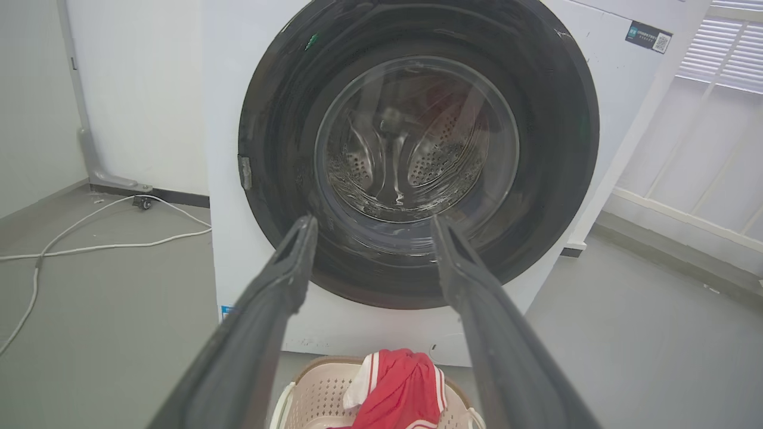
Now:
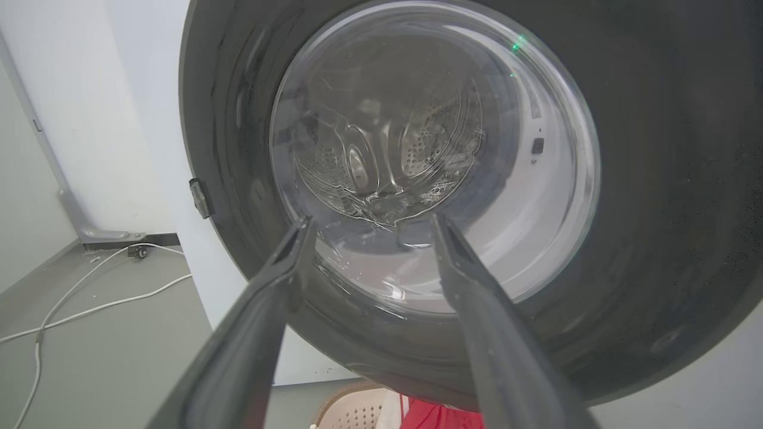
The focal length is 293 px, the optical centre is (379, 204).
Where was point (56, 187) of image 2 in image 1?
[78, 125]
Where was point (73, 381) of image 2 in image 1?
[66, 310]
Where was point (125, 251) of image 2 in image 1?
[131, 200]
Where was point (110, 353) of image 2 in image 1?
[105, 291]
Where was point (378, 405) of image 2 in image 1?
[349, 379]
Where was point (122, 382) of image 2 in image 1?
[114, 319]
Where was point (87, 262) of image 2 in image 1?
[91, 202]
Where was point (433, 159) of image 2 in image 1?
[437, 174]
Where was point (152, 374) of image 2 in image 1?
[143, 317]
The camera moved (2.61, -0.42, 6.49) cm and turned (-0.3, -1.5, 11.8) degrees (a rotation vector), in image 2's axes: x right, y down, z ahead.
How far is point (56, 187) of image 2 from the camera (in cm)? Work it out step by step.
Same point in image 1: (78, 125)
Lens distortion: too large to triangulate
Estimated depth ≈ 89.2 cm
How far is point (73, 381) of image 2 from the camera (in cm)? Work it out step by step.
Same point in image 1: (66, 310)
Lens distortion: too large to triangulate
Estimated depth ≈ 59.4 cm
